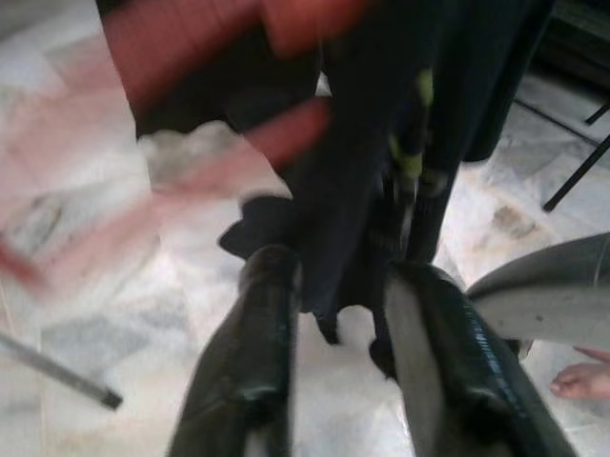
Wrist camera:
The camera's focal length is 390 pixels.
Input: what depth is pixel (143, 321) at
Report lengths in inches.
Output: Depth: 31 in.
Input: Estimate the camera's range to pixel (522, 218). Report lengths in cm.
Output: Approximately 103 cm.
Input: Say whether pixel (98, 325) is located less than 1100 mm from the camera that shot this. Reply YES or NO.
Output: YES
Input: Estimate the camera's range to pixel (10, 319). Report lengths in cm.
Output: It's roughly 76 cm from the lens.
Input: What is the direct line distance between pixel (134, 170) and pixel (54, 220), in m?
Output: It's about 0.21 m.
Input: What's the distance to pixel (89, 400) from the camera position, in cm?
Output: Approximately 70 cm.
